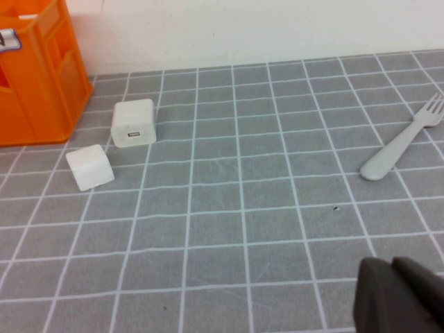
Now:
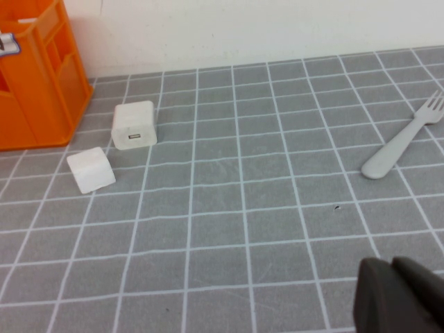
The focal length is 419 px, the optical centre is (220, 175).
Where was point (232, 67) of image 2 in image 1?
[232, 67]
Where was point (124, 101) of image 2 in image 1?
[124, 99]
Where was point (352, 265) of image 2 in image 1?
[349, 266]
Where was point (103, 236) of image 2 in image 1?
[101, 233]
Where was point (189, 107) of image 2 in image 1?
[189, 106]
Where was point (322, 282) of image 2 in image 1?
[319, 282]
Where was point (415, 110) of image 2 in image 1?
[414, 113]
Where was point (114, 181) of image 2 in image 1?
[112, 179]
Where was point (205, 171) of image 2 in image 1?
[204, 170]
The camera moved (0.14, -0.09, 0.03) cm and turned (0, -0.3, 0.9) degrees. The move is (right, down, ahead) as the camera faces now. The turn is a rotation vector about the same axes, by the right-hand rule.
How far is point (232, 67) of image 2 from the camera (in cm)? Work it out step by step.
Match in image 1: (232, 67)
Lens distortion: small
Without the rotation = (232, 67) rotated by (0, 0.3, -0.9) degrees = (232, 67)
Parallax in x = 232 − 232 = 0 px, too small to triangulate
Depth by eye ≈ 63.3 cm
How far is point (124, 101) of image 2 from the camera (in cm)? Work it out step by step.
Match in image 1: (124, 99)
Lens distortion: small
Without the rotation = (124, 99) rotated by (0, 0.3, -0.9) degrees = (125, 101)
Parallax in x = 125 − 124 = 1 px, too small to triangulate
Depth by eye ≈ 57.5 cm
